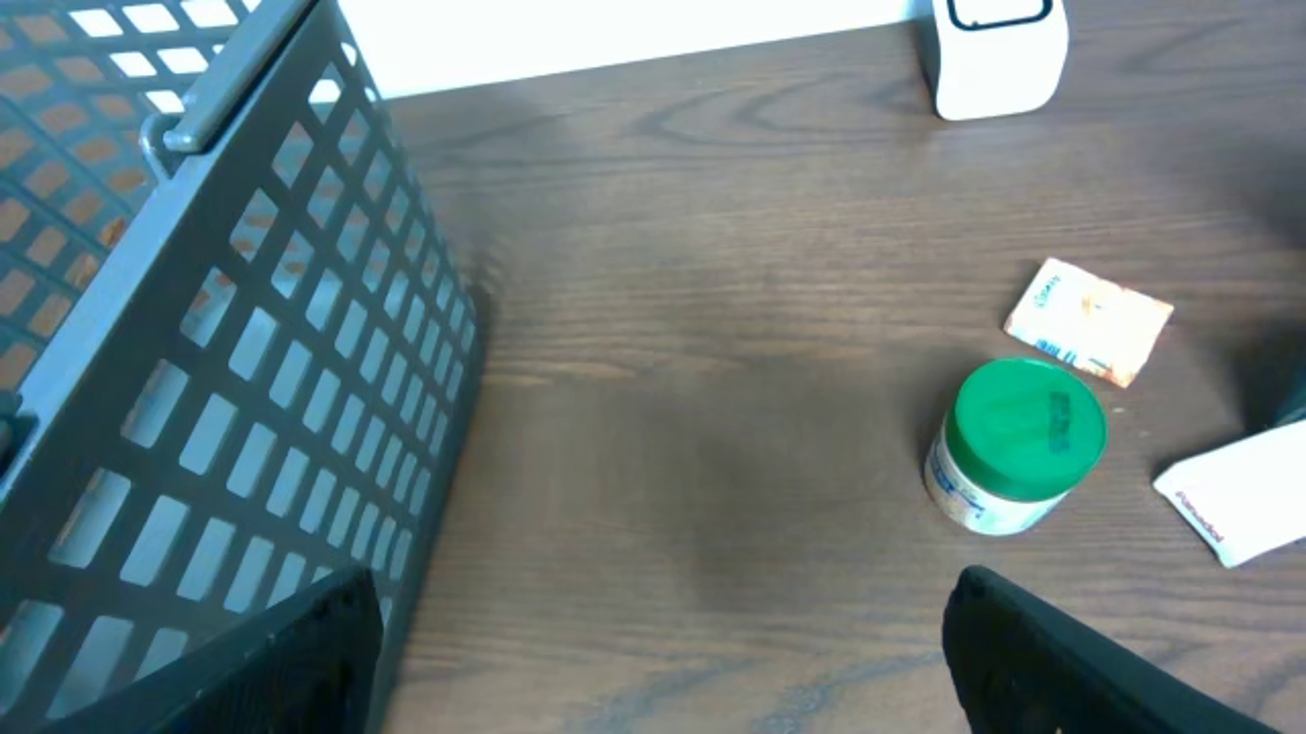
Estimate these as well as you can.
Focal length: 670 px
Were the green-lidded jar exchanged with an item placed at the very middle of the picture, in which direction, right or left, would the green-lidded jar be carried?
left
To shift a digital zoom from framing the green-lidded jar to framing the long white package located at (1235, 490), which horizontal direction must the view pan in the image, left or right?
right
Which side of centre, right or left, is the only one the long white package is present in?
right
